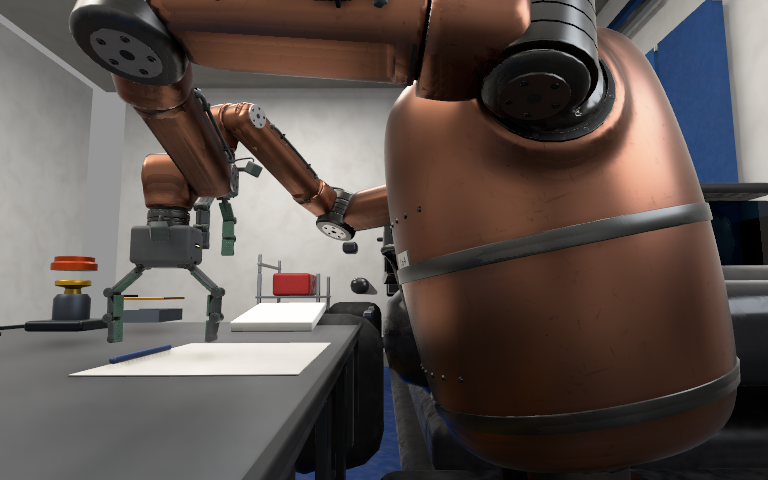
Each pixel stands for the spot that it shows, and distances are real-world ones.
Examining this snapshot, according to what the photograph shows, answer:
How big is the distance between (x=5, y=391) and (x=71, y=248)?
315.96 inches

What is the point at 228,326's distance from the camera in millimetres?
1519

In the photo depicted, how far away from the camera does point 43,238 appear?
261.62 inches

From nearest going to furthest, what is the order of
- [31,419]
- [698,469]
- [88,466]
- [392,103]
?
[88,466]
[31,419]
[698,469]
[392,103]

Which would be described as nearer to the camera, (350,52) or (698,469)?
(350,52)

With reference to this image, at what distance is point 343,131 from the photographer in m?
7.506

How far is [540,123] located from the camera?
449mm

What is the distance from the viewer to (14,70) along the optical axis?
6.128m

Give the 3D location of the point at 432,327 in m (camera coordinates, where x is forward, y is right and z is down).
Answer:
(0.554, 0.056, 0.101)

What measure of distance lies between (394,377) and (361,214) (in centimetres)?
229.8

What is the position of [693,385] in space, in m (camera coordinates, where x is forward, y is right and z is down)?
(0.462, 0.299, 0.140)

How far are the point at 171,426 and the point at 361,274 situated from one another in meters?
6.907

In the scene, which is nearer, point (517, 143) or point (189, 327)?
point (517, 143)

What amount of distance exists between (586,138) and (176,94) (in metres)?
0.438

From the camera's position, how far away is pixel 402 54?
1.340ft

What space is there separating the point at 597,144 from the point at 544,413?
266 millimetres

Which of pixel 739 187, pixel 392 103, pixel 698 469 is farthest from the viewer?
pixel 392 103

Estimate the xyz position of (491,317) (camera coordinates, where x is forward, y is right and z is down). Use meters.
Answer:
(0.487, 0.109, 0.079)

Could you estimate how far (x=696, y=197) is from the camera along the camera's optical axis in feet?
1.660

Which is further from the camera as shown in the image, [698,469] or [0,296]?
[0,296]

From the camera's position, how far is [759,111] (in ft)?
10.588

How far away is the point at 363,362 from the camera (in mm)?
1517

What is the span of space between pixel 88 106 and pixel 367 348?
8.121 meters
